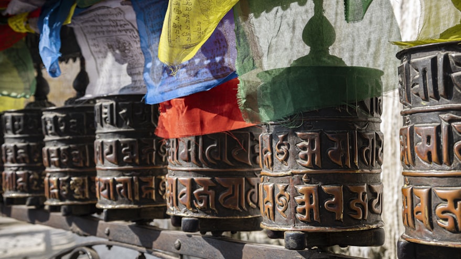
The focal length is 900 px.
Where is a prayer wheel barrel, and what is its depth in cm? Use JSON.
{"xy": [324, 176], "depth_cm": 138.4}
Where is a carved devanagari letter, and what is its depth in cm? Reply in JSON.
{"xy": [451, 209], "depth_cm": 119.9}
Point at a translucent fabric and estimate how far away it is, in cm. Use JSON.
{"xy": [310, 42], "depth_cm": 138.5}
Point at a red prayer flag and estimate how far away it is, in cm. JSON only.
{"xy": [201, 112], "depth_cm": 159.7}
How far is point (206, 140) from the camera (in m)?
1.610
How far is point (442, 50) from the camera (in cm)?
121.8
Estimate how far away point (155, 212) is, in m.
1.844
